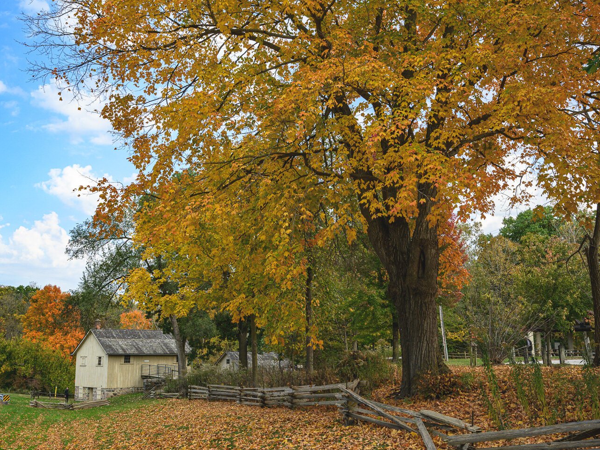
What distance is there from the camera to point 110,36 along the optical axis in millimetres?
10102

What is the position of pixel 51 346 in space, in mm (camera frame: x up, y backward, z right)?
(-12626, -49093, -25858)

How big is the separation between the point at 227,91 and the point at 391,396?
8.36m

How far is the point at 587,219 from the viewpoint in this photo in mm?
10375

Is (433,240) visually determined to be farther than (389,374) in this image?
No

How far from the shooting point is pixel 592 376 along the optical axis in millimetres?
7563

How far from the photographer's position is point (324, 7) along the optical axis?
35.2 feet

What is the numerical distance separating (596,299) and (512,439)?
10.1 metres

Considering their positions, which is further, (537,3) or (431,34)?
(431,34)

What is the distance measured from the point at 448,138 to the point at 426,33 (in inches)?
165

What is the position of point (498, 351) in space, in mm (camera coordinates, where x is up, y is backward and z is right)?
(-5264, -20576, 8253)

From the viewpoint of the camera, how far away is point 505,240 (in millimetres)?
36878

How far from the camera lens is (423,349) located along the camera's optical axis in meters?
11.4

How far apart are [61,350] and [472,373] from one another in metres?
50.1

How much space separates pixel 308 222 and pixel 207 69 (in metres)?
5.11

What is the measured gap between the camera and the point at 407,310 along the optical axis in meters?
11.6

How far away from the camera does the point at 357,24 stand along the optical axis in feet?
38.1

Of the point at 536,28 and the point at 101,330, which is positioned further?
the point at 101,330

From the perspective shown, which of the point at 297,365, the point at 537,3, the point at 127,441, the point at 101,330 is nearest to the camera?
the point at 537,3

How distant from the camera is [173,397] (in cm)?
2942

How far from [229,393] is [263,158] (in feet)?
47.9

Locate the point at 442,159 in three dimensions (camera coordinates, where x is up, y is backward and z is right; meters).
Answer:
(1.15, -8.58, 2.49)

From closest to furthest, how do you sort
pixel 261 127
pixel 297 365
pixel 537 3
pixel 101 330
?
pixel 537 3
pixel 261 127
pixel 297 365
pixel 101 330
